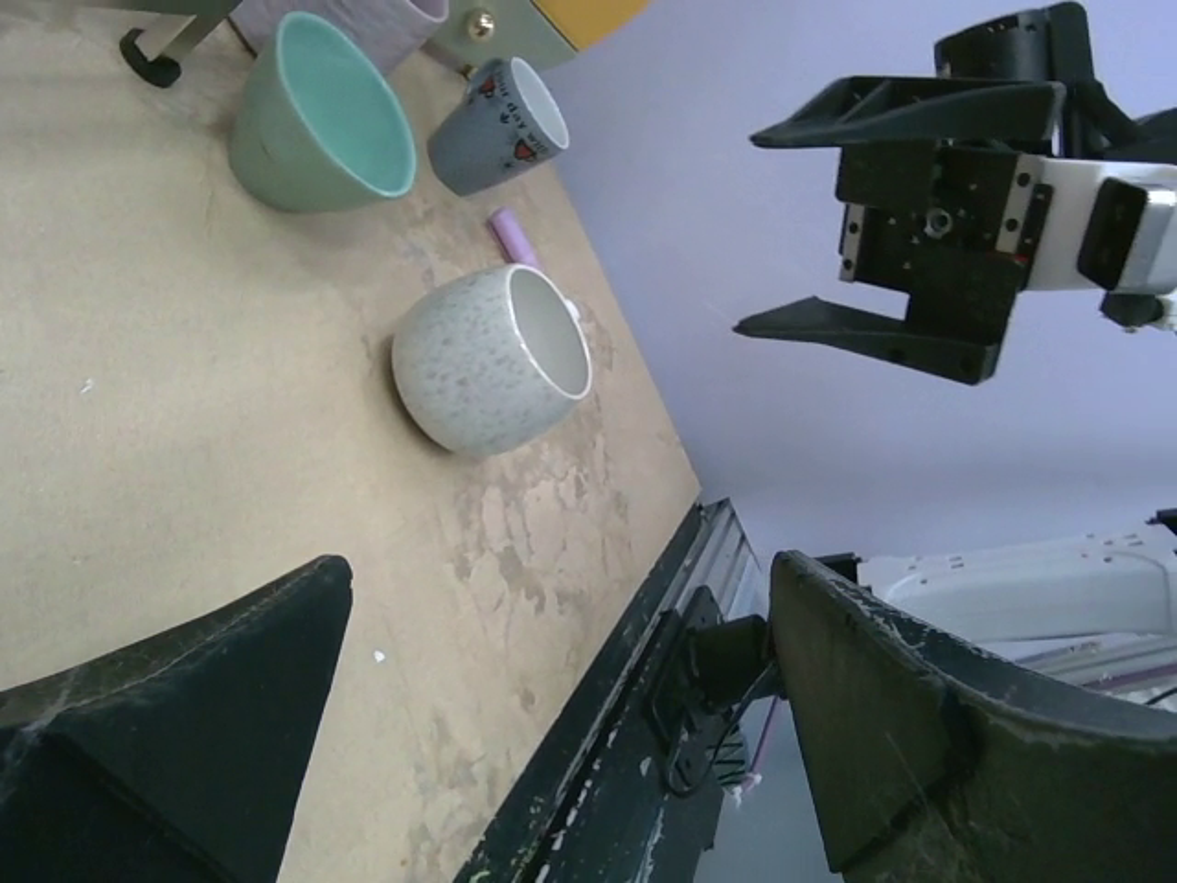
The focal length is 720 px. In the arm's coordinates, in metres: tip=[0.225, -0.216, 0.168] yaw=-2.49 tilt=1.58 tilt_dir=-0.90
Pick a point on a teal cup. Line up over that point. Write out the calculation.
Teal cup: at (313, 155)
Where the gripper would land: (123, 737)
Gap right in the picture ≈ -0.054 m (as if seen from straight overhead; perspective puts the point's pixel right of the landing spot)
Gap up in the picture ≈ 0.221 m
Picture right, in the arm's axes = (cos(yaw), sin(yaw)) = (cos(-2.49), sin(-2.49)) = (-0.795, -0.606)
Picture up, in the arm's axes = (-sin(yaw), cos(yaw)) = (0.606, -0.795)
Move = gap right × picture right + gap up × picture up = -0.054 × (-0.795, -0.606) + 0.221 × (0.606, -0.795) = (0.177, -0.143) m
New position = tip + move = (0.225, -0.216) + (0.177, -0.143) = (0.402, -0.359) m
Length of the move = √(0.177² + (-0.143)²) = 0.228 m
Lined up before moving (within 0.02 m)? 0.228 ≥ 0.02, so no
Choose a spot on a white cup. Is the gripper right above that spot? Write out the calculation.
White cup: at (491, 366)
Where the gripper would land: (123, 737)
Gap right in the picture ≈ 0.059 m
Gap up in the picture ≈ 0.184 m
Picture right, in the arm's axes = (cos(yaw), sin(yaw)) = (cos(-2.49), sin(-2.49)) = (-0.795, -0.606)
Picture up, in the arm's axes = (-sin(yaw), cos(yaw)) = (0.606, -0.795)
Move = gap right × picture right + gap up × picture up = 0.059 × (-0.795, -0.606) + 0.184 × (0.606, -0.795) = (0.065, -0.182) m
New position = tip + move = (0.225, -0.216) + (0.065, -0.182) = (0.290, -0.398) m
Length of the move = √(0.065² + (-0.182)²) = 0.193 m
Lined up (within 0.02 m)? 0.193 ≥ 0.02, so no
